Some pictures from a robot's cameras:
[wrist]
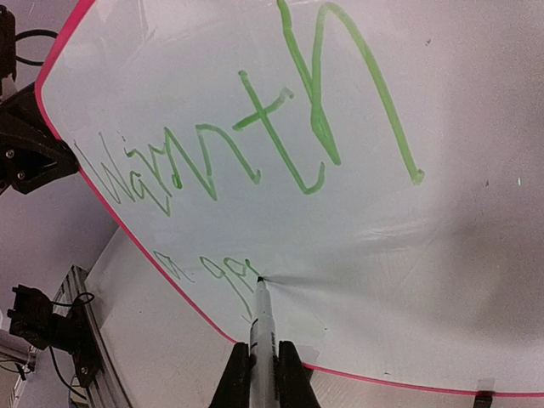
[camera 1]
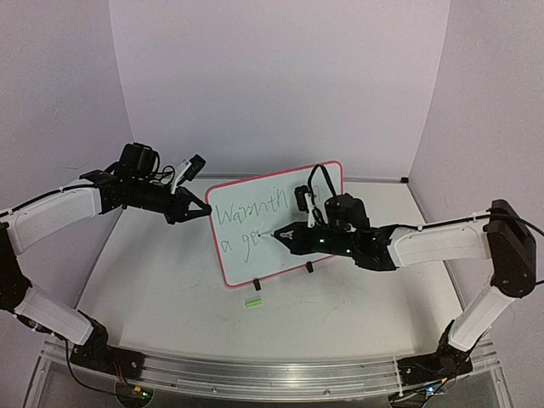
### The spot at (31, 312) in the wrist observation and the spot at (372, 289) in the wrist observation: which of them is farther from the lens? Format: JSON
{"value": "spot at (31, 312) in the wrist observation"}

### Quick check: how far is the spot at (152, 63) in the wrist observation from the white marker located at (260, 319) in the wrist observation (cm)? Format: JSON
{"value_cm": 10.7}

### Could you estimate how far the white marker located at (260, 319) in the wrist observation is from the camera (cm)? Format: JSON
{"value_cm": 11.6}

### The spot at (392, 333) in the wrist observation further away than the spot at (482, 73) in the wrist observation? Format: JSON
{"value": true}

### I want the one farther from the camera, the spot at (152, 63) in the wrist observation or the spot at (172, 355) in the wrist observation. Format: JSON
{"value": "spot at (172, 355) in the wrist observation"}

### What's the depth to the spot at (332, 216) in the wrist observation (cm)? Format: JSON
{"value_cm": 10.3}

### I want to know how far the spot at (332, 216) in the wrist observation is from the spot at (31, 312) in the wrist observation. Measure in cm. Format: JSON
{"value_cm": 49.5}

